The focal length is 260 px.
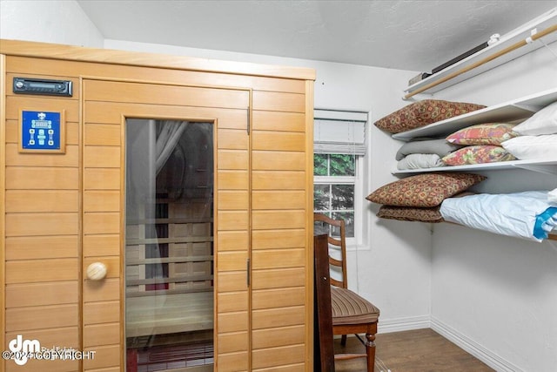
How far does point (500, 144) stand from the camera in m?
1.56

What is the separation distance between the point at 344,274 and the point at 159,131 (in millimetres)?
1867

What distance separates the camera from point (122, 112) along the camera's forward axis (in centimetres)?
112

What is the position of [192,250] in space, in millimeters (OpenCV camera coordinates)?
(-404, 303, 1229)

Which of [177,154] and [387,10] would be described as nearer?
[177,154]

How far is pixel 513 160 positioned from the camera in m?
1.55

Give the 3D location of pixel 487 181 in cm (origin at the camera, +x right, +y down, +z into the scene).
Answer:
(162, -3, 202)

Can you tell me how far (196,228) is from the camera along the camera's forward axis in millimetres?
1225

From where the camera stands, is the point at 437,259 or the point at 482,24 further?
the point at 437,259

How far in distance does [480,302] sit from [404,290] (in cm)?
60

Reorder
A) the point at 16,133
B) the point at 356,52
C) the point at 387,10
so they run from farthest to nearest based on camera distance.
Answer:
the point at 356,52 → the point at 387,10 → the point at 16,133

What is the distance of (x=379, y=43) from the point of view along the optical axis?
6.73ft

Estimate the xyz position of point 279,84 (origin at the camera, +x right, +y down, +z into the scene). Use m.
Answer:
(0.01, -0.49, 1.25)

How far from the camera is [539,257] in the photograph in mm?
1699

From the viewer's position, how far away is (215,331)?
1.19 meters

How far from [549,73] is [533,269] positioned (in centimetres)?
126

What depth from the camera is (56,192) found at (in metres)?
1.07

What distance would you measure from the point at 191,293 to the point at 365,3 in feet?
6.23

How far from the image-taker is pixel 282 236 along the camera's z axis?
4.12 ft

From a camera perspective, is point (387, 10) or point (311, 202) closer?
point (311, 202)

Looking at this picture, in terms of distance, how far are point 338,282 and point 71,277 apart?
192 centimetres

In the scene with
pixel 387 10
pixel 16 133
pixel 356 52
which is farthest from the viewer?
pixel 356 52

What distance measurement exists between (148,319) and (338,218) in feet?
6.05
